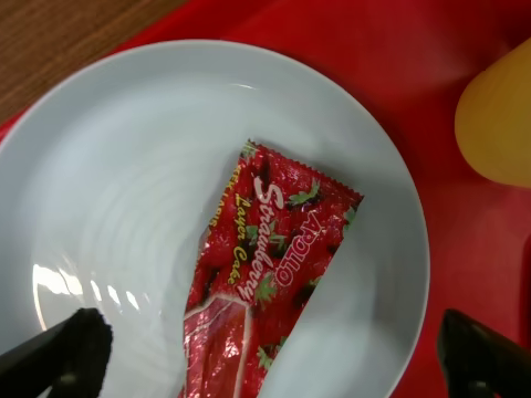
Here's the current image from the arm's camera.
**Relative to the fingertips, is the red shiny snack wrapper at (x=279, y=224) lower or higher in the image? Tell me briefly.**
The red shiny snack wrapper at (x=279, y=224) is higher in the image.

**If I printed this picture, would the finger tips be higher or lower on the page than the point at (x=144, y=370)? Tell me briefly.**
The finger tips are higher in the picture.

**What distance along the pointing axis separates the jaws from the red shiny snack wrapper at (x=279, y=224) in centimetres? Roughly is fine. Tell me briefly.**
Approx. 6 cm.

